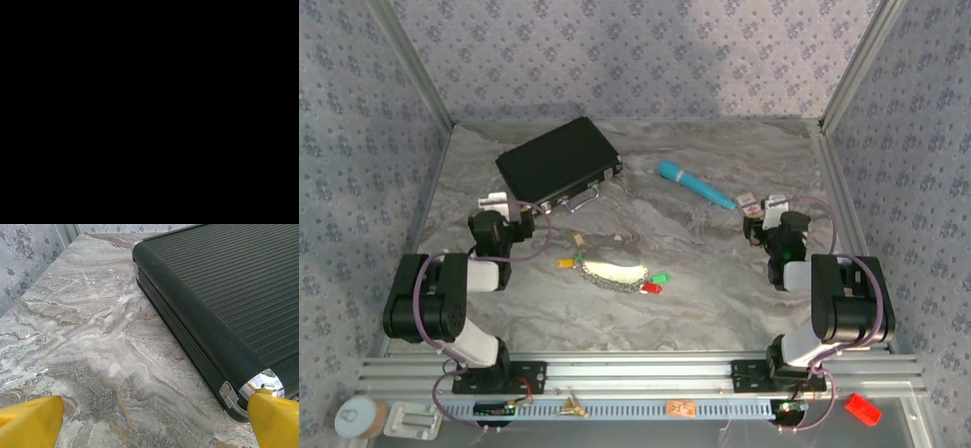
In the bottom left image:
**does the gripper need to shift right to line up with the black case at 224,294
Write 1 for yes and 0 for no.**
1

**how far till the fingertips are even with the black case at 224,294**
7.2 centimeters.

